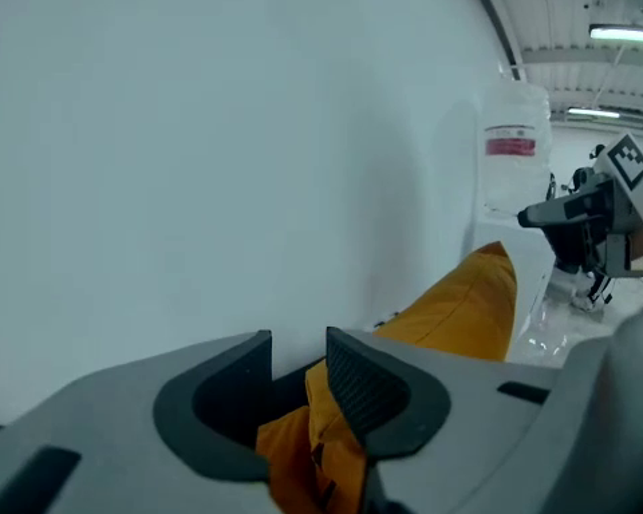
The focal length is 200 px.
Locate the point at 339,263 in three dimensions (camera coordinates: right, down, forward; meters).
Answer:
(0.031, 0.011, 0.352)

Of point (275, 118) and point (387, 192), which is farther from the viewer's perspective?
point (387, 192)

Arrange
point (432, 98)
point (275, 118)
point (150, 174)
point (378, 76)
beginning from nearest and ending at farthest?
1. point (150, 174)
2. point (275, 118)
3. point (378, 76)
4. point (432, 98)

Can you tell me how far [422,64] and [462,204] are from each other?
1.490 feet

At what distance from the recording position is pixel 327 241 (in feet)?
1.06

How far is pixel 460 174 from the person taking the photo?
56.7cm

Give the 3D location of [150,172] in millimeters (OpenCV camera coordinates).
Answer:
(-178, -86, 155)

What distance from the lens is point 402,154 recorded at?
1.229ft

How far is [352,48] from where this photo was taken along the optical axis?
23.8 centimetres

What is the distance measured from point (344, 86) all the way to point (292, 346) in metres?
0.44

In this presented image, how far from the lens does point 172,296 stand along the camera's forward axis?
0.684ft

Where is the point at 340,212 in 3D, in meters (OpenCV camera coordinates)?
(0.032, -0.071, 0.320)

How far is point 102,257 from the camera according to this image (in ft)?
0.48

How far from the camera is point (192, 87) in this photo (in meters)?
0.15

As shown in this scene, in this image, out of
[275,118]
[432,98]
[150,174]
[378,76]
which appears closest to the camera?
[150,174]

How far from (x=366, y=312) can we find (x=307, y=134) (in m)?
0.37

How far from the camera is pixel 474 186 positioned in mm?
671

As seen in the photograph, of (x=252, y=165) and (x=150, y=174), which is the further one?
(x=252, y=165)

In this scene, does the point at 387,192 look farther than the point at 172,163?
Yes

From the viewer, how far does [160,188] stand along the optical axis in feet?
0.54

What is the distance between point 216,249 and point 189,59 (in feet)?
0.76

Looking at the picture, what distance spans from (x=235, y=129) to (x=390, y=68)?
13.53 inches

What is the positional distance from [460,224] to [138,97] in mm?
850
